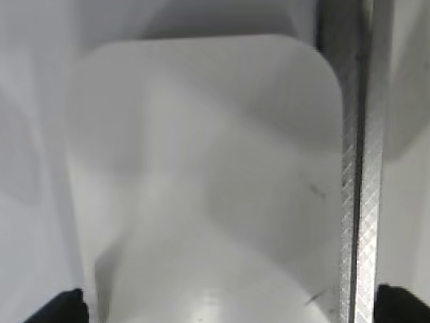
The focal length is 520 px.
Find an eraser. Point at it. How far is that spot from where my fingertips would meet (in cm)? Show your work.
Where the fingertips would meet: at (228, 322), depth ≈ 12.1 cm
Eraser: at (209, 264), depth ≈ 12.0 cm
Forward = object depth - fingertip depth = 12.0 - 12.1 = -0.1 cm
Right of the fingertips ≈ -0.4 cm
Down from the fingertips ≈ -1.3 cm
Distance = √(forward² + right² + down²) = √((-0.1)² + (-0.4)² + (-1.3)²) = 1.4 cm
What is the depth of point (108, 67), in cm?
10.9
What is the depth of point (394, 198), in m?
0.15
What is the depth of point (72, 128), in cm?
11.3
